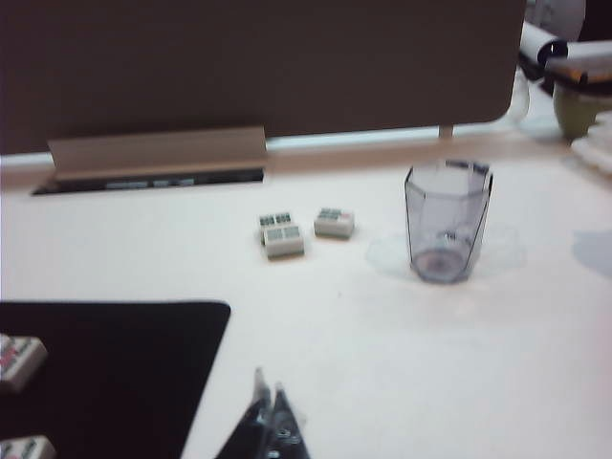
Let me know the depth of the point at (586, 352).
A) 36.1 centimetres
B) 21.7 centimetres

A)

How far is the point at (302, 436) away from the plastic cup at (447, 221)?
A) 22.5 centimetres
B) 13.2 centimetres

A)

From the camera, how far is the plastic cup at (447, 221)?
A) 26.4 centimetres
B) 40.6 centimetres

B)

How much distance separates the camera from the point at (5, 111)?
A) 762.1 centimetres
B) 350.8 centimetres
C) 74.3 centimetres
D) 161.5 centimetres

C)

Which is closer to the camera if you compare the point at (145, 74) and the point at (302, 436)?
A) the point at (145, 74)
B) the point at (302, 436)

B)

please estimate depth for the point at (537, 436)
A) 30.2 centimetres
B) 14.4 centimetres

A)

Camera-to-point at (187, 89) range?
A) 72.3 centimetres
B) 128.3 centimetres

A)

